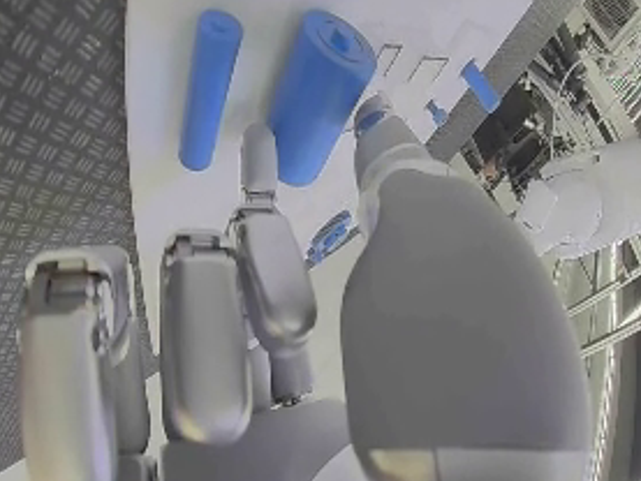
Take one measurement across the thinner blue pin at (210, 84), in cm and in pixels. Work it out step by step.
True size ≈ 5.0 cm
Edge pixels: (196, 170), (222, 13)
Size in pixels = √((222 - 196)² + (170 - 13)²) = 159 px
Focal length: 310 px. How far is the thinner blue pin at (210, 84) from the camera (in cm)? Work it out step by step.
Distance = focal length · true size / size in pixels = 310 · 5.0 / 159 = 9.7 cm
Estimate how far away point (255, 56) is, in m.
0.12
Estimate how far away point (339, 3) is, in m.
0.12
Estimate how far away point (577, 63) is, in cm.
57.8
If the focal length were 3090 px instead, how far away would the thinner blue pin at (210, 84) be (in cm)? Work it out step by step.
Distance = focal length · true size / size in pixels = 3090 · 5.0 / 159 = 97.2 cm
